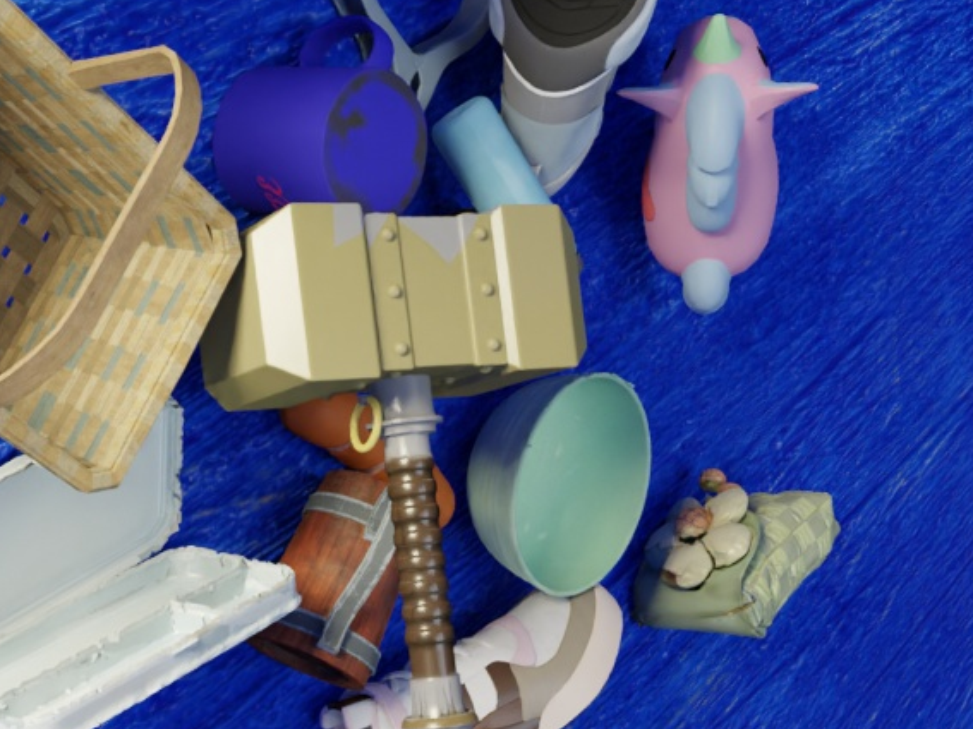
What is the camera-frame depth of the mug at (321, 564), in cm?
91.5
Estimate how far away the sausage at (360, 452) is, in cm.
95.6
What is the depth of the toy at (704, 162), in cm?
106.0
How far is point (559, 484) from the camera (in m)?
1.02
